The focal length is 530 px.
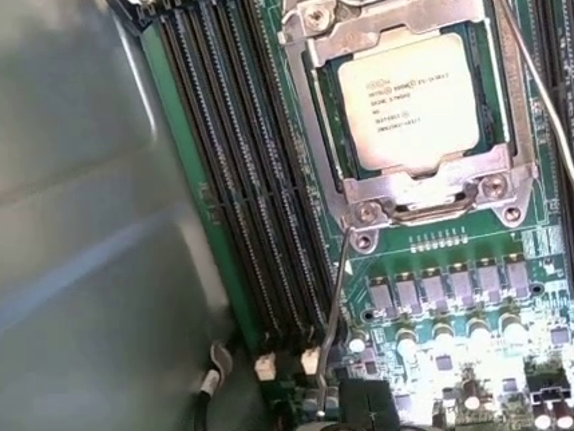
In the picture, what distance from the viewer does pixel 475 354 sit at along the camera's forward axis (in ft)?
0.683

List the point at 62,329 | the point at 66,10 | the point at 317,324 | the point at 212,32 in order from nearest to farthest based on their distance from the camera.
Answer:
the point at 62,329
the point at 66,10
the point at 212,32
the point at 317,324

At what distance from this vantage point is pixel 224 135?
0.203 meters

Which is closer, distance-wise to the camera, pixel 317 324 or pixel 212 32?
pixel 212 32

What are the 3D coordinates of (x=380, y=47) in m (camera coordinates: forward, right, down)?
(0.178, 0.032, -0.056)

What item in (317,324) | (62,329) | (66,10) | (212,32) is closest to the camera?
(62,329)

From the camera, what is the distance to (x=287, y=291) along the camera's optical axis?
0.721 ft

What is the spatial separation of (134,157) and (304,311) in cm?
9.0

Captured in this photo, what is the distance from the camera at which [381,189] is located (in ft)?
0.623

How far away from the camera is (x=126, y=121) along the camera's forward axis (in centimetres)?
19.1

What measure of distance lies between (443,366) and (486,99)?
0.108 m

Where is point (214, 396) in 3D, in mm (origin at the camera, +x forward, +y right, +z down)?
(207, -29, 72)

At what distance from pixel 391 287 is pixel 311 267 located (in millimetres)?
33

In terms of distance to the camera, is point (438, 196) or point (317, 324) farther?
point (317, 324)

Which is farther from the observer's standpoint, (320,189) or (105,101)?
(320,189)

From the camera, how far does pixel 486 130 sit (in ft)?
0.583

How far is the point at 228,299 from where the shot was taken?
232mm

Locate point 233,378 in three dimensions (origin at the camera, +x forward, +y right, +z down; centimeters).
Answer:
(22.3, -2.3, 6.9)

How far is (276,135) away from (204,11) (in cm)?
5.0

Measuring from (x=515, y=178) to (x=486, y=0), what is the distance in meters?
0.060

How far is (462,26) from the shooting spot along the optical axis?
170 mm

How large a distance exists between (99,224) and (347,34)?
0.101 m

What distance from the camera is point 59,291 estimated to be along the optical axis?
0.146 m
